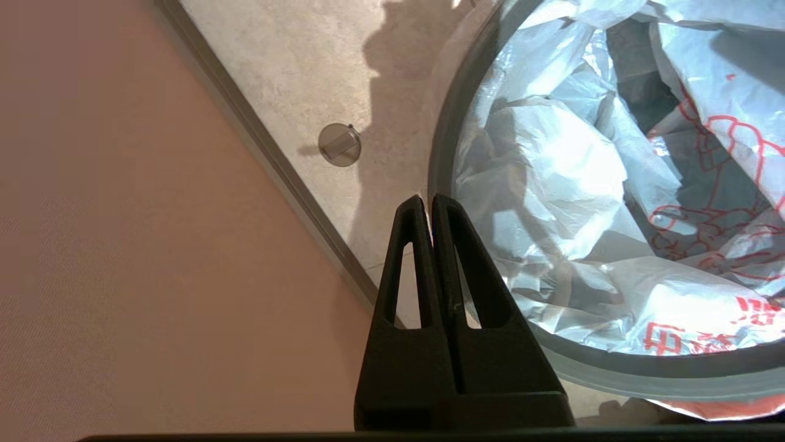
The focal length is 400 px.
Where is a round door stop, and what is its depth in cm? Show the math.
Location: (339, 144)
Edge pixels: (317, 145), (361, 145)
Apparent span = 361 − 317 = 44 px
Real span ≈ 6.2 cm
Distance = focal length × real span ÷ apparent span = 400 × 6.2 ÷ 44 = 56.4 cm
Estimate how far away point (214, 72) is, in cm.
50.7
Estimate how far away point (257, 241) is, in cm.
47.1
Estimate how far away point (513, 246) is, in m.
0.239
